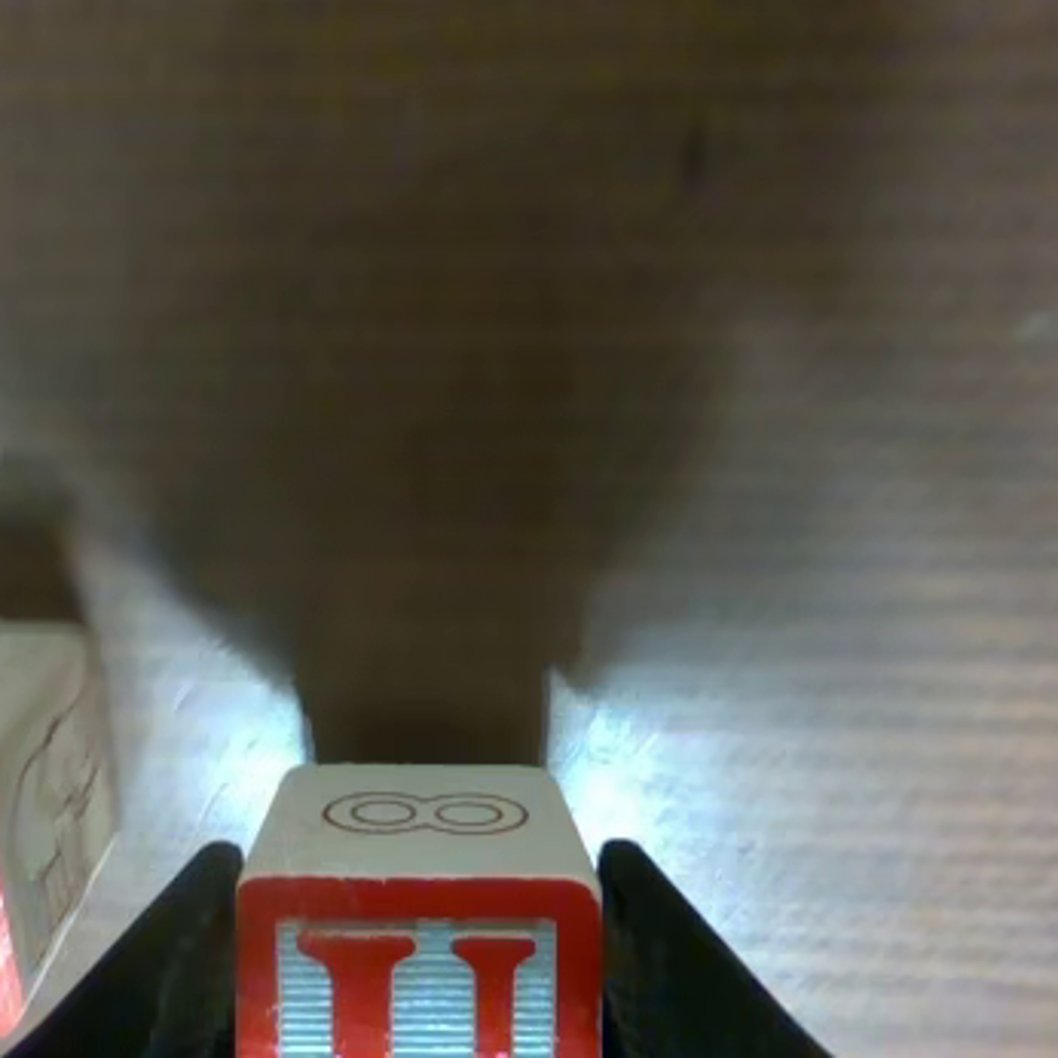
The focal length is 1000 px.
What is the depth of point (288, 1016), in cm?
7.7
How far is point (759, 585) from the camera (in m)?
0.107
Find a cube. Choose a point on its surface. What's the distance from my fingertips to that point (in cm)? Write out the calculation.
Where the fingertips would meet: pixel (390, 902), depth ≈ 9.5 cm
Cube: pixel (417, 888), depth ≈ 7.6 cm
Forward = object depth - fingertip depth = 7.6 - 9.5 = -1.9 cm
Right of the fingertips ≈ 0.2 cm
Down from the fingertips ≈ -0.8 cm
Straight-line distance = √(forward² + right² + down²) = √((-1.9)² + 0.2² + (-0.8)²) = 2.1 cm
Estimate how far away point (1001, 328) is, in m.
0.096
